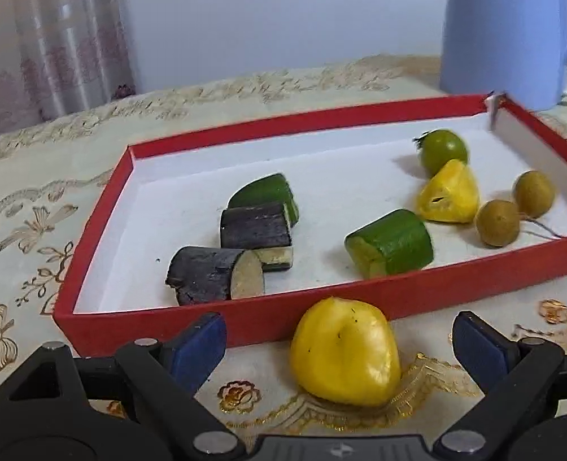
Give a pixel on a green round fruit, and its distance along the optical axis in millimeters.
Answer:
(443, 151), 269 millimeters

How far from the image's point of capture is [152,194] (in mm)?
320

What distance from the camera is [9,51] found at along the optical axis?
31.26 inches

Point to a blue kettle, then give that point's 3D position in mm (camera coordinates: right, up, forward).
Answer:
(508, 9), at (226, 230, 348)

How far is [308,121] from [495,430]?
29.6 centimetres

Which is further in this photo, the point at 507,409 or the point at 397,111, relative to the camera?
the point at 397,111

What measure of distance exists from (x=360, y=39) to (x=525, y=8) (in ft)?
2.36

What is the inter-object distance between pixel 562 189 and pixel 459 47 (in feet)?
0.77

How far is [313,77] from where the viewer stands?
1.767 feet

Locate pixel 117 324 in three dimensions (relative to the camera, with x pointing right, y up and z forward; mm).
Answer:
(-74, -41, 174)

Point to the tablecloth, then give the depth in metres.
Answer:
[5, 190], 0.377 metres

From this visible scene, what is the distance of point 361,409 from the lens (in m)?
0.16

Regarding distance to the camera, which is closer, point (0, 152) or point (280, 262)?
point (280, 262)

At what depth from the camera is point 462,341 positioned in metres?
0.12

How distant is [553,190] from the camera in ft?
0.74

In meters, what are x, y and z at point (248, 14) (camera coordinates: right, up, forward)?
(-0.109, 0.581, 1.042)

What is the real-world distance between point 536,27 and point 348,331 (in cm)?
39.7

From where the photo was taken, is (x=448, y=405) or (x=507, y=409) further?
(x=448, y=405)

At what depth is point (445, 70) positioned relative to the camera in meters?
0.44

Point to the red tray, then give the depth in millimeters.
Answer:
(457, 287), 181 millimeters

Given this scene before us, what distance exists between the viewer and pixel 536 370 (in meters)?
0.07
